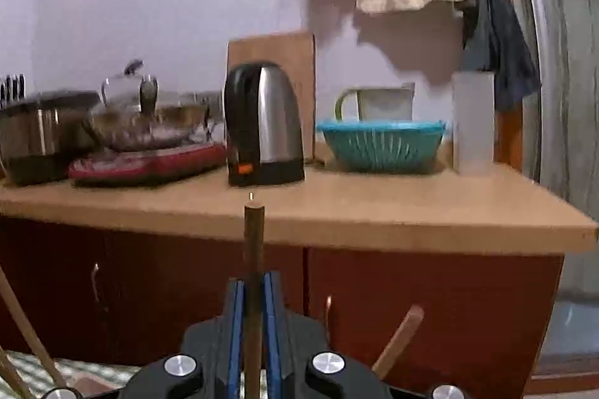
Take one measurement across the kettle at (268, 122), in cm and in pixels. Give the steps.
Physical span ~ 13.5 cm
Endpoints: (225, 125), (298, 120)
Span in pixels = sqrt((298 - 225)**2 + (125 - 120)**2) = 73 px
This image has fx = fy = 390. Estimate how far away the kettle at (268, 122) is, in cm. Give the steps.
Distance = focal length * physical span / span in pixels = 390 * 13.5 / 73 = 72.1 cm
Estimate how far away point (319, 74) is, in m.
0.997
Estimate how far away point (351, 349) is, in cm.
52.0
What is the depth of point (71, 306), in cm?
73.1
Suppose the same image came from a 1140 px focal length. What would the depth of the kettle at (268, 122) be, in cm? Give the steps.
Distance = focal length * physical span / span in pixels = 1140 * 13.5 / 73 = 210.8 cm
